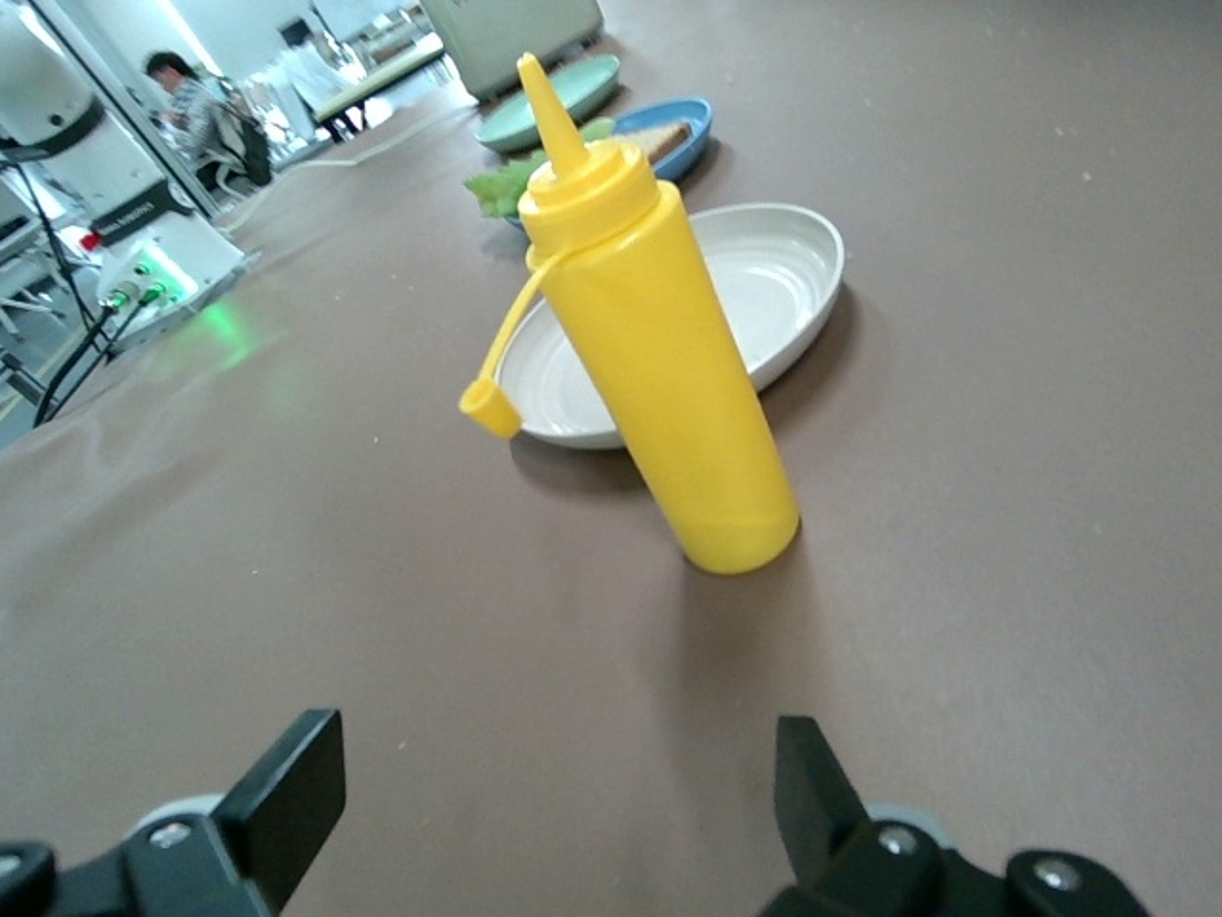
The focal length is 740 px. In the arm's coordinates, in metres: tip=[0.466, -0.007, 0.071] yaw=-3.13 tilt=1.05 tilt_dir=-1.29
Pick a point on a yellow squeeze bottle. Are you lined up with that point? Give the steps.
Yellow squeeze bottle: at (617, 262)
Going straight down, the gripper lands at: (687, 851)
Offset right in the picture ≈ 0.040 m (measured parallel to the ground, though from here the point appears left of the landing spot)
Offset up in the picture ≈ 0.097 m
Picture right, in the arm's axes = (cos(yaw), sin(yaw)) = (cos(-3.13), sin(-3.13)) = (-1.000, -0.012)
Picture up, in the arm's axes = (-sin(yaw), cos(yaw)) = (0.012, -1.000)
Move = offset right × picture right + offset up × picture up = 0.040 × (-1.000, -0.012) + 0.097 × (0.012, -1.000) = (-0.039, -0.097) m
Goal = tip + move = (0.466, -0.007) + (-0.039, -0.097) = (0.427, -0.104) m
Length of the move = √((-0.039)² + (-0.097)²) = 0.105 m
Lined up (within 0.02 m)? 0.105 ≥ 0.02, so no
